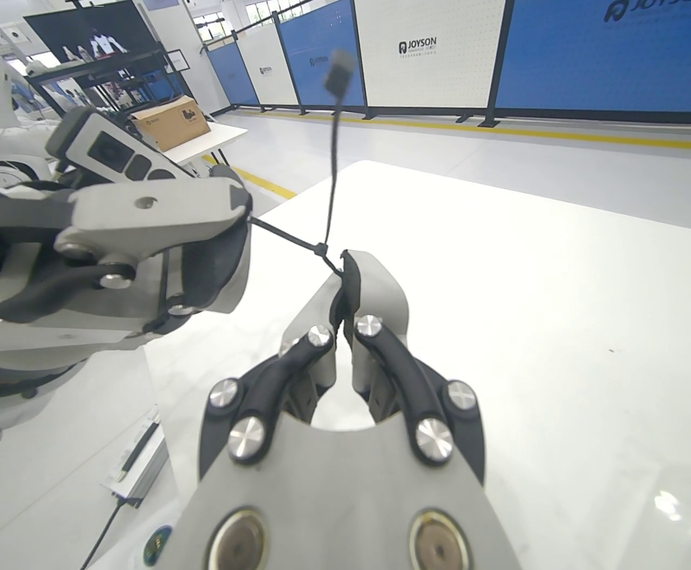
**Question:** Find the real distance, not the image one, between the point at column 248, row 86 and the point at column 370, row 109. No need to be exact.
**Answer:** 2.4 m or so.

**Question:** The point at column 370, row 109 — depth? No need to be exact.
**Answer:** About 2.8 m.

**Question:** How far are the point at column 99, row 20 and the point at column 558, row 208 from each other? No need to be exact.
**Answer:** It's about 4.6 m.

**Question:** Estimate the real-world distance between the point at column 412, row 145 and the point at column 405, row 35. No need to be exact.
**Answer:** approx 1.0 m

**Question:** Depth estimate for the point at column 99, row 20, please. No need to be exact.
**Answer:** Maybe 2.5 m.

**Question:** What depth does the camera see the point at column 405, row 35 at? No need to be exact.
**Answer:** 2.1 m from the camera.

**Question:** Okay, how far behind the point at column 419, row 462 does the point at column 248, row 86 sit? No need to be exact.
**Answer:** My estimate is 3.8 m.

